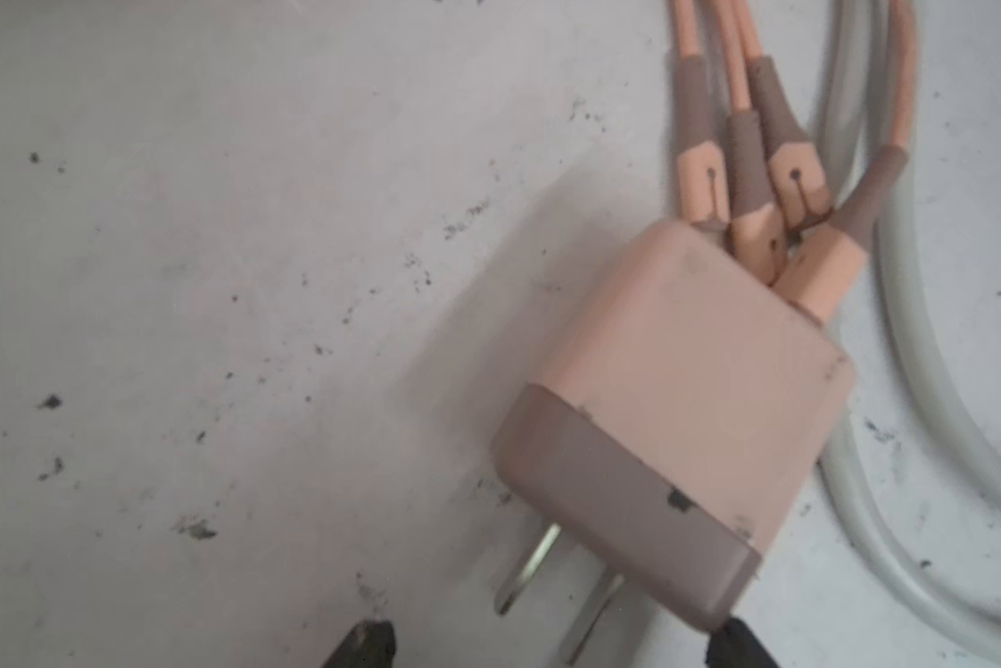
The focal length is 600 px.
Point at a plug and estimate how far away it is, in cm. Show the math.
Pixel: (665, 430)
Endpoints: (595, 552), (760, 284)
Size in the image = sqrt((760 - 595)^2 + (552 - 284)^2) = 315 px
Physical size: about 4.5 cm
Depth = focal length * physical size / size in the image = 600 * 4.5 / 315 = 8.6 cm
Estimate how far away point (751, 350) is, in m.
0.091
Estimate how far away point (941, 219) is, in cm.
12.6
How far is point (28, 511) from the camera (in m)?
0.097
